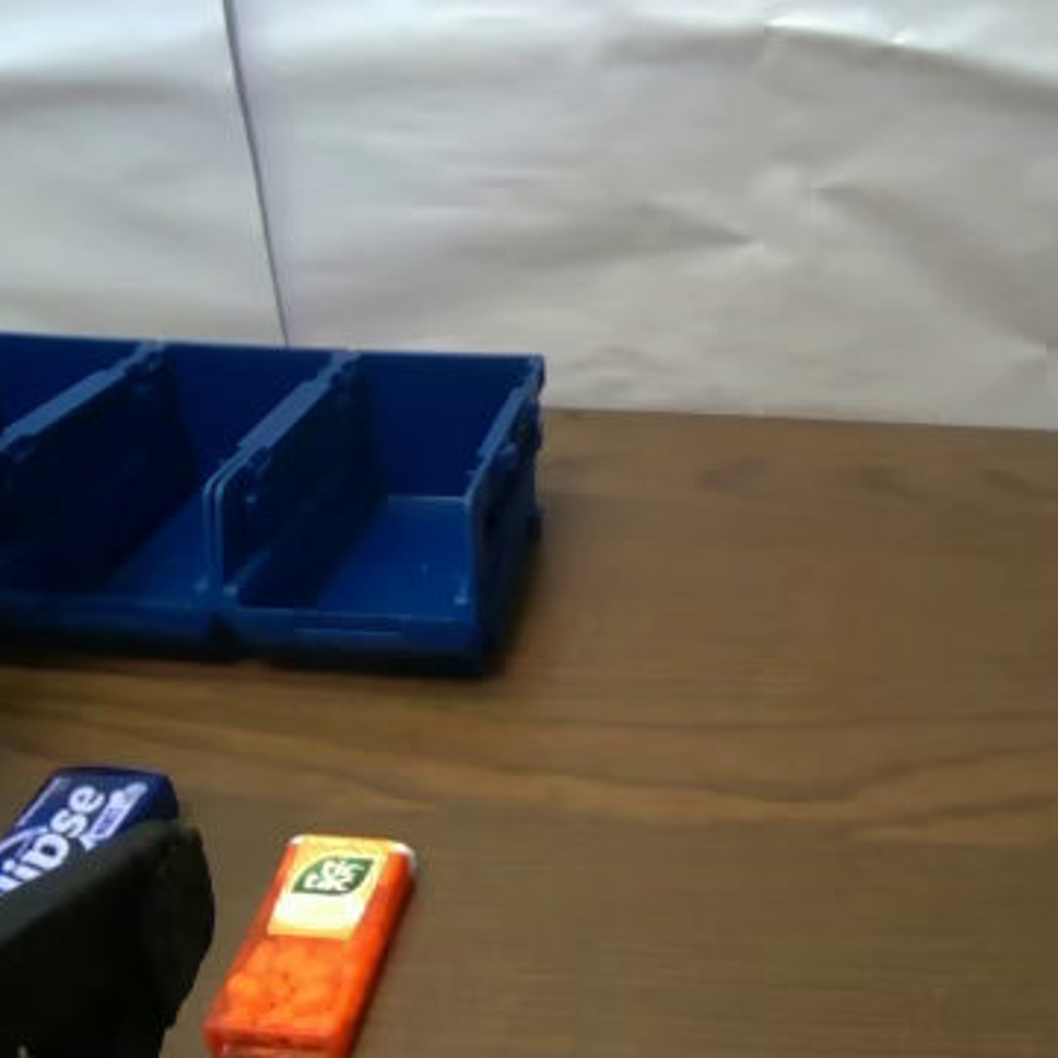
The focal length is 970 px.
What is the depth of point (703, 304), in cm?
55.2
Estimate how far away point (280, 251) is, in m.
0.56
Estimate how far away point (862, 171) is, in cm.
50.8
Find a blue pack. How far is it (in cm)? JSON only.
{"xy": [92, 803], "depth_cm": 28.7}
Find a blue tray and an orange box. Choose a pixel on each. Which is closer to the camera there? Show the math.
Blue tray: pixel (177, 468), depth ~ 48.4 cm
Orange box: pixel (307, 965), depth ~ 25.3 cm
Depths: 25.3 < 48.4
Closer: orange box
